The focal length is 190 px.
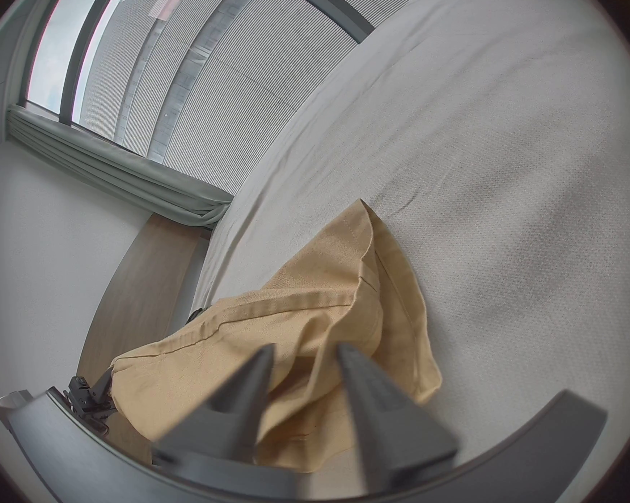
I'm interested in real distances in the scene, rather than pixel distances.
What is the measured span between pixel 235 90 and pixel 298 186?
996mm

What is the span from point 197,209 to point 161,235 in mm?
297

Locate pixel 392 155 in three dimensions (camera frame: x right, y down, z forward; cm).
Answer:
(8.4, -10.3, 18.0)

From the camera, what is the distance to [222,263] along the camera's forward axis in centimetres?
56.3

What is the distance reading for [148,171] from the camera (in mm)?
857

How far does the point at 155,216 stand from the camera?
1.032 metres

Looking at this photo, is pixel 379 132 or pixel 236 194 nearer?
pixel 379 132

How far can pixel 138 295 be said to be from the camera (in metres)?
0.734

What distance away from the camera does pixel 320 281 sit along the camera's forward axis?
126 millimetres

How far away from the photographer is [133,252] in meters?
0.817

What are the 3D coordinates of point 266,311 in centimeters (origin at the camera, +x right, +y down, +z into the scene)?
(-3.2, 4.0, 11.8)

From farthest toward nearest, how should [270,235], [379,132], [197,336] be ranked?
1. [270,235]
2. [379,132]
3. [197,336]

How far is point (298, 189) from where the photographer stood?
13.46 inches

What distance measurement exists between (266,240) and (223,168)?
104.6 centimetres

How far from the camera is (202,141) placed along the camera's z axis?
3.123 feet

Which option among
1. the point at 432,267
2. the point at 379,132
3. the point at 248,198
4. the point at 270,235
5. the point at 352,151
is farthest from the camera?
the point at 248,198

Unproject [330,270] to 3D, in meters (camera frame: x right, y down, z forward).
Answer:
(0.010, 0.013, 0.124)

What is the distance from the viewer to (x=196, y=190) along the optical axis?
3.485ft

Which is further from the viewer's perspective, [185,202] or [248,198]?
[185,202]

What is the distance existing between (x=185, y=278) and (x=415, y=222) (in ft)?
4.039

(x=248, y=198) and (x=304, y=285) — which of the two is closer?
(x=304, y=285)

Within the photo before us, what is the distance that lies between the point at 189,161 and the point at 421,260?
1419 mm

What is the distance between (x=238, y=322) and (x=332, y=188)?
0.203m
